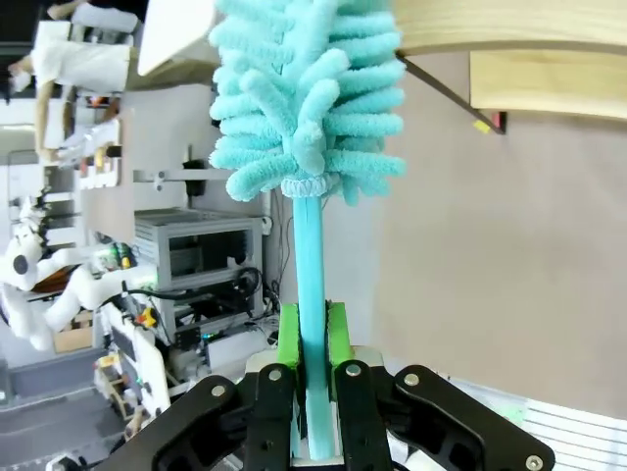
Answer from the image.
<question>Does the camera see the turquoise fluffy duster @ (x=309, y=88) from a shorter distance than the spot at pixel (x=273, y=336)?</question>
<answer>Yep</answer>
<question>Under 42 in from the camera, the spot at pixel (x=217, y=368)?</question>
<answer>Nope</answer>
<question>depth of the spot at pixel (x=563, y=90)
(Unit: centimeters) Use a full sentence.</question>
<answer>Relative to the camera, the spot at pixel (x=563, y=90) sits at a depth of 26.0 cm.</answer>
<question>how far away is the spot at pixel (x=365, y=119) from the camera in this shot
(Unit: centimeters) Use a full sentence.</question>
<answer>From the viewpoint of this photo, the spot at pixel (x=365, y=119) is 10.6 cm away.</answer>
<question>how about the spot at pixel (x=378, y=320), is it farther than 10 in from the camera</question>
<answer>Yep</answer>
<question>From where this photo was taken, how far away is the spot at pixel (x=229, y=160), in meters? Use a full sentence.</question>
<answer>In camera coordinates, the spot at pixel (x=229, y=160) has a depth of 0.112 m.</answer>
